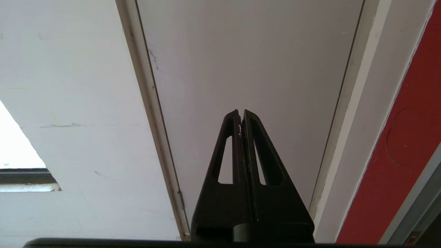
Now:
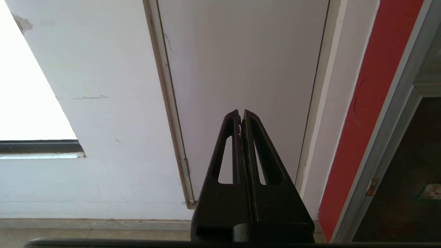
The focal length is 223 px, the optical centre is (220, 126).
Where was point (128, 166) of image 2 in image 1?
[112, 200]
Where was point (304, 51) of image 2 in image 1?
[325, 71]
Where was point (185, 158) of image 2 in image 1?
[179, 191]
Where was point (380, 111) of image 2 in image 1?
[433, 155]
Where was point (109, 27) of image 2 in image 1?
[76, 42]
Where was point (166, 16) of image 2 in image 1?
[150, 27]
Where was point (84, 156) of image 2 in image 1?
[60, 189]
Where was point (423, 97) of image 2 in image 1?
out of view
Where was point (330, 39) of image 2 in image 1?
[360, 56]
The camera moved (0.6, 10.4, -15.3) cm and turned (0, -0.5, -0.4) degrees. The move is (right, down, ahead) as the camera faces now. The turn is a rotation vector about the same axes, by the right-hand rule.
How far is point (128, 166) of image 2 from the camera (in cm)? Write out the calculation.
Match in image 1: (112, 200)
Lens distortion: small
Without the rotation = (112, 200) rotated by (0, 0.5, 0.4) degrees = (114, 199)
Disparity in y = 199 - 166 = 33 px
Pixels from centre = 199 - 126 = 73 px
Depth = (focal length × move down - pixels from centre × move ahead) / disparity = (223 × 10.4 - 73 × (-15.3)) / 33 = (2319.2 - (-1116.9)) / 33 = 3436.1 / 33 = 104.1 cm
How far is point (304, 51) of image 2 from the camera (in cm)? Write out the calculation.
Match in image 1: (325, 71)
Lens distortion: small
Without the rotation = (325, 71) rotated by (0, 0.5, 0.4) degrees = (328, 72)
Disparity in x = 328 - 304 = 24 px
Pixels from centre = 328 - 220 = 108 px
Depth = (focal length × move right - pixels from centre × move ahead) / disparity = (223 × 0.6 - 108 × (-15.3)) / 24 = (133.8 - (-1652.4)) / 24 = 1786.2 / 24 = 74.4 cm
